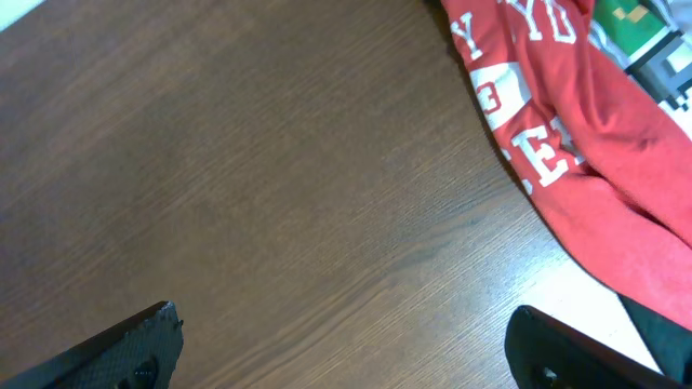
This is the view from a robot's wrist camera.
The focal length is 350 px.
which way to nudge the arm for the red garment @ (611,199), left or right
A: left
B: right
B
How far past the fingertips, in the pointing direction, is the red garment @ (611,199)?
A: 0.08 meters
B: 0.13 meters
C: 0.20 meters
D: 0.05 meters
C
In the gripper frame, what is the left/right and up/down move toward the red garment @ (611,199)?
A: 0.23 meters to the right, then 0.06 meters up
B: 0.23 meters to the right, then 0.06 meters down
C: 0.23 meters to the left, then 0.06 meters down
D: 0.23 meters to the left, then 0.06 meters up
B
